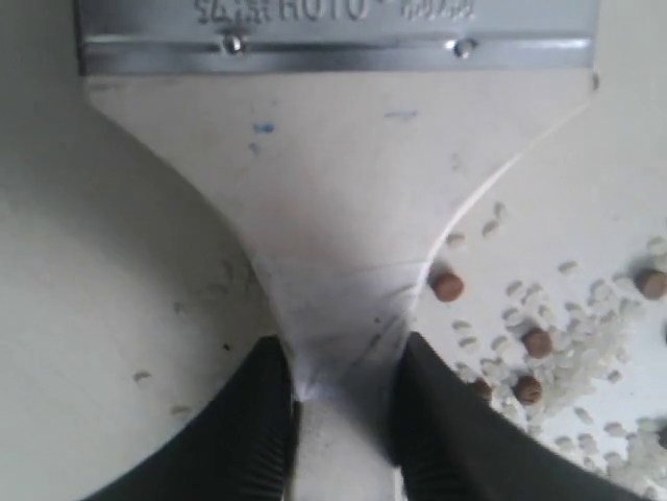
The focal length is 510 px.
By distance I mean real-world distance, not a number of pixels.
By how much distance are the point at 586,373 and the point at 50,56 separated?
153mm

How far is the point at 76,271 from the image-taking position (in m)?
0.126

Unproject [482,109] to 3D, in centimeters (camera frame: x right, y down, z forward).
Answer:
(2.4, -1.9, 8.2)

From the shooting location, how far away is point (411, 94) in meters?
0.081

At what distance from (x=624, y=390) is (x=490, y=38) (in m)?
0.113

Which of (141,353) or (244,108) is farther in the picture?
(141,353)

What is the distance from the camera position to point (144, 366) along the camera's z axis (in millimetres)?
136

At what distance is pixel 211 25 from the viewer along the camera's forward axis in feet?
0.255

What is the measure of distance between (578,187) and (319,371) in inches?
3.08

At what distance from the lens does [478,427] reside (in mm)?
79

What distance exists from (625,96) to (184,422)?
13.7 centimetres

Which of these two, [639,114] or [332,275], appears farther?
[639,114]

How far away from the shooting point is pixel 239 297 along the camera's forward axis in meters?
0.131

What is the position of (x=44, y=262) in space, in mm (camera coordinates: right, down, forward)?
(-69, 8, 125)

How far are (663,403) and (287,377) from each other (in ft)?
0.368

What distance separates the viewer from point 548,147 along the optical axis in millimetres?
121

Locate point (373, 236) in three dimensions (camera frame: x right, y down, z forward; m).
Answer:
(0.007, 0.001, 0.086)

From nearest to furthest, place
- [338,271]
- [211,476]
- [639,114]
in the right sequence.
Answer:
[211,476] → [338,271] → [639,114]

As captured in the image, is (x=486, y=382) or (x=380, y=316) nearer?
(x=380, y=316)

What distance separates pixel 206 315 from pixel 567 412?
0.103m

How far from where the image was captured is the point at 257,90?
0.080m

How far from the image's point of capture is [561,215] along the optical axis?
127mm

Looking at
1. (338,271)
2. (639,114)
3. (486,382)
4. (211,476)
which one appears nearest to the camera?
(211,476)
